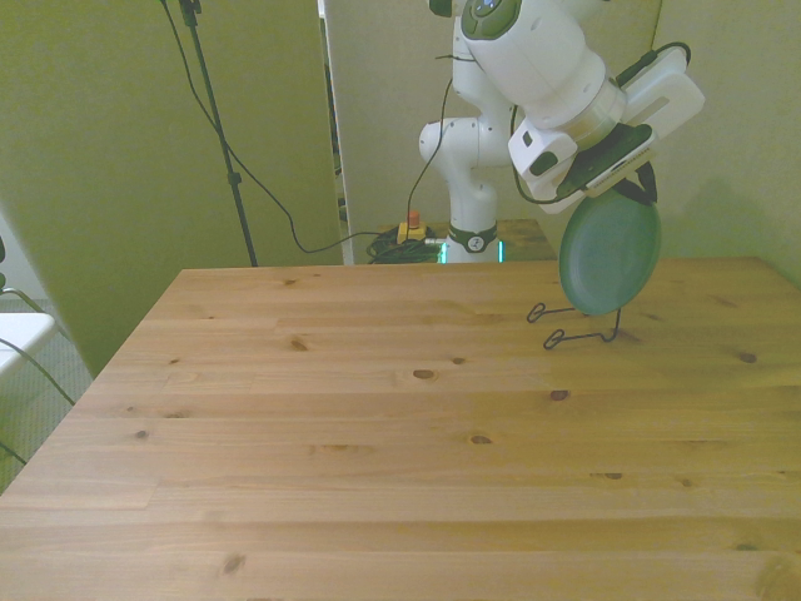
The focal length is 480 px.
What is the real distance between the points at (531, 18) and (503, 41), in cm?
2.7
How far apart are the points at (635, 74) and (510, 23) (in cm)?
16.3
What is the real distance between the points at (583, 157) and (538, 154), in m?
0.06
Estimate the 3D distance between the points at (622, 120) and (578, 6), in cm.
12.1
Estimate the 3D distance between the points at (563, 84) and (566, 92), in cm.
1.0
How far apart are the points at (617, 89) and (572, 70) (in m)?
0.07
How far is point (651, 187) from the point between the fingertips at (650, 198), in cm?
3.4
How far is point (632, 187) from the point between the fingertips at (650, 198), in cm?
5.2
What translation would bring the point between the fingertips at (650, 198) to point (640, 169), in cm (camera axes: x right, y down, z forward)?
-4.0, -2.3, -5.4
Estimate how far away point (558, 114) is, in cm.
47.3
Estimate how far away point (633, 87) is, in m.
0.50
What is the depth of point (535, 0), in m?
0.40
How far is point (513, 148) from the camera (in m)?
0.56
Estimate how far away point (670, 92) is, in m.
0.49
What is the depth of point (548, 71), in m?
0.43
